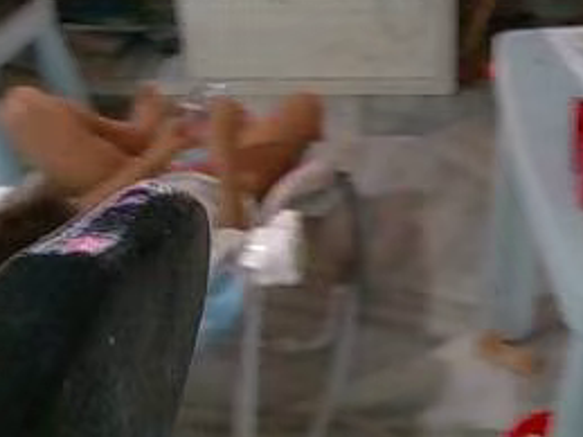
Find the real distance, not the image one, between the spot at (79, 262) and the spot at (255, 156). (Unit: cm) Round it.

117cm

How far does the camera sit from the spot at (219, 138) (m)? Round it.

1.18m

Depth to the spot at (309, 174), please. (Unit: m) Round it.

1.20m

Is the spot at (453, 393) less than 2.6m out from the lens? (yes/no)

yes

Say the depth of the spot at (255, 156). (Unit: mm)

1249mm

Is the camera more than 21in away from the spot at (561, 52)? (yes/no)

yes

